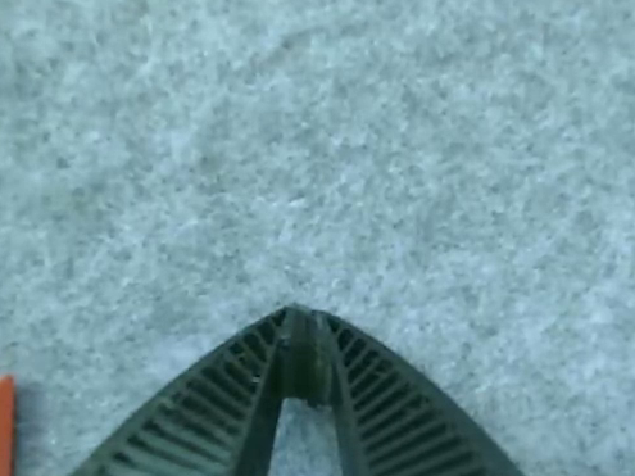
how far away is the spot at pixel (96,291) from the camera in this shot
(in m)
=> 0.125 metres.
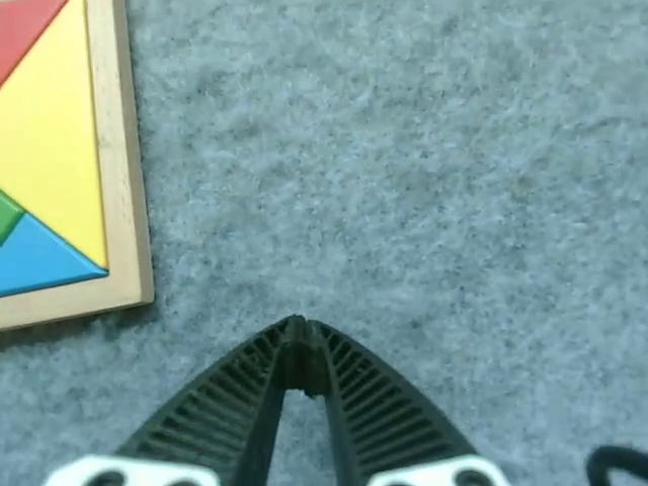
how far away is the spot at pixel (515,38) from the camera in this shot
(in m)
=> 0.142 metres.
